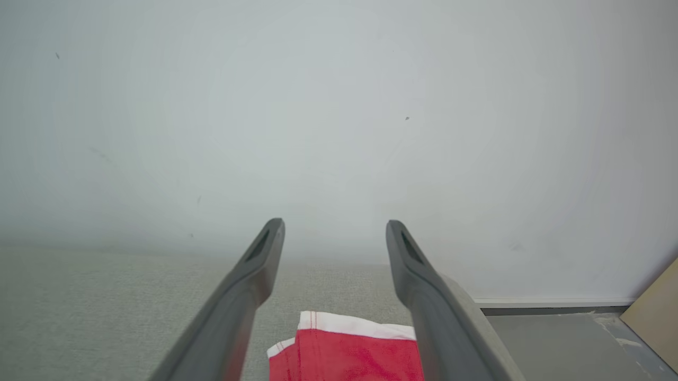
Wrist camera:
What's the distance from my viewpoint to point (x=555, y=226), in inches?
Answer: The camera is 21 in from point (x=555, y=226).
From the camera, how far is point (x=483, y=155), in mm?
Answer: It's roughly 466 mm from the lens.
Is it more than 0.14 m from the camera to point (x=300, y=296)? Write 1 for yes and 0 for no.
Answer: 1
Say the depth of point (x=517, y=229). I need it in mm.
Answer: Roughly 542 mm from the viewpoint.
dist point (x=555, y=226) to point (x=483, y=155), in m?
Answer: Straight line: 0.25 m.
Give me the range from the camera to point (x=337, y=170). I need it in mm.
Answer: 479 mm from the camera.
